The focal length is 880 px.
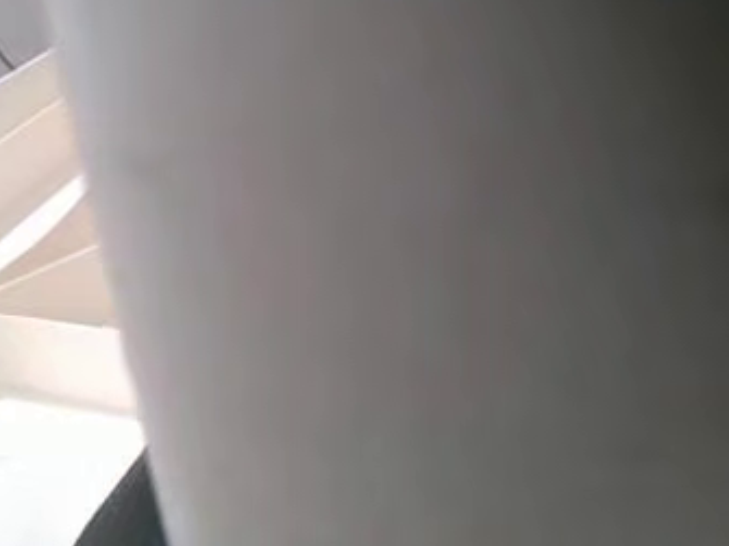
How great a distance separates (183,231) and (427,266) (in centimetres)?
1.5

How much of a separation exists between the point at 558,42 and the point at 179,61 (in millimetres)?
21

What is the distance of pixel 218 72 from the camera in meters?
0.049

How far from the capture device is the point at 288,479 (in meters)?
0.060

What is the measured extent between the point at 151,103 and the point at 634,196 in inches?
1.09

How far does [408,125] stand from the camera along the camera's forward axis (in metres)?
0.047

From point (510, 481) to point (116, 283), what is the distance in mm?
28

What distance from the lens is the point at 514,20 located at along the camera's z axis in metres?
0.044

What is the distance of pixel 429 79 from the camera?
4.6cm

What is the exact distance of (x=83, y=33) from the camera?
0.050 m

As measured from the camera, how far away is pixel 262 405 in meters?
0.057

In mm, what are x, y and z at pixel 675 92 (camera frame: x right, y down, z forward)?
(16, -9, 44)

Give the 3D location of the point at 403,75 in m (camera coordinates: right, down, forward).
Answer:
(0.002, -0.011, 0.046)

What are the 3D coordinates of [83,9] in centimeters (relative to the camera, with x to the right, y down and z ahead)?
(-1.6, -1.5, 4.9)

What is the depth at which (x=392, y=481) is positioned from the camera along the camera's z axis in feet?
0.191

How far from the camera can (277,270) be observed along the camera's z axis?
2.08 inches
